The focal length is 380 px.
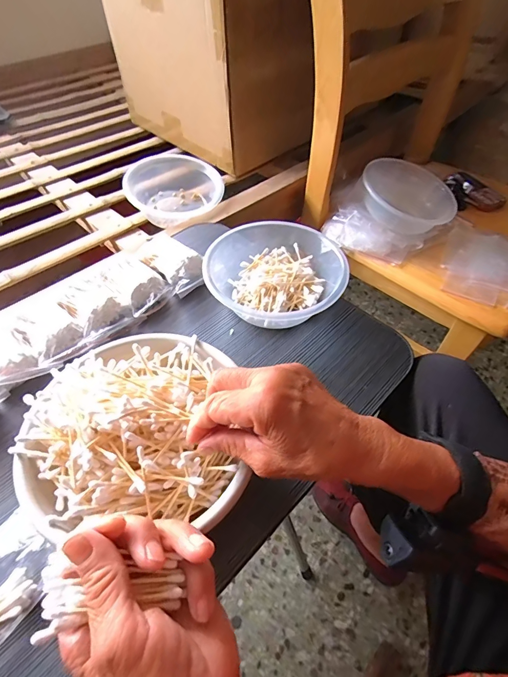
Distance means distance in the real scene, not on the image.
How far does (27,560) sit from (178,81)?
792mm

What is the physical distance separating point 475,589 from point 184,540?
0.925 ft

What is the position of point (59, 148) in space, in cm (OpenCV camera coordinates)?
(-43.7, -42.7, 84.3)

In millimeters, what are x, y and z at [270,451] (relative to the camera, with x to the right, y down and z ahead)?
(11, 75, 249)

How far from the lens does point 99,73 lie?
43.77 inches

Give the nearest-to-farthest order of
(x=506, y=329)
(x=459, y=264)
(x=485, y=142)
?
1. (x=506, y=329)
2. (x=459, y=264)
3. (x=485, y=142)

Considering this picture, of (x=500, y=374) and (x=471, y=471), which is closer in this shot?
(x=471, y=471)

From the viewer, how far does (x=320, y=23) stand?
50.6cm

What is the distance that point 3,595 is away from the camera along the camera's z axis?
0.279 meters

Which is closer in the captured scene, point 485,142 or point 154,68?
point 154,68

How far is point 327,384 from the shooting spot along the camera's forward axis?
0.411 m

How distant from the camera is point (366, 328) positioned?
45.7 cm

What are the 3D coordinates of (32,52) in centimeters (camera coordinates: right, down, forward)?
(-60.0, -77.5, 101.8)

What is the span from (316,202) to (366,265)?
147 millimetres

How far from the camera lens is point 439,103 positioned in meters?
0.877

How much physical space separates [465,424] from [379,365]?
0.102m

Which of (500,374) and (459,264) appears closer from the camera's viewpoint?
(459,264)

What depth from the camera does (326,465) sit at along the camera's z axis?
23.8 centimetres

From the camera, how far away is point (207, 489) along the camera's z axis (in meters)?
0.310

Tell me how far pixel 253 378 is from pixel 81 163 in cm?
77.1

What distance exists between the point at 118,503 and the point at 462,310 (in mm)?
540

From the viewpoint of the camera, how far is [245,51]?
0.595m

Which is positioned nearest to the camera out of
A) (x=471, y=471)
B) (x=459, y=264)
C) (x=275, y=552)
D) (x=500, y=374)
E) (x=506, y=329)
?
(x=471, y=471)
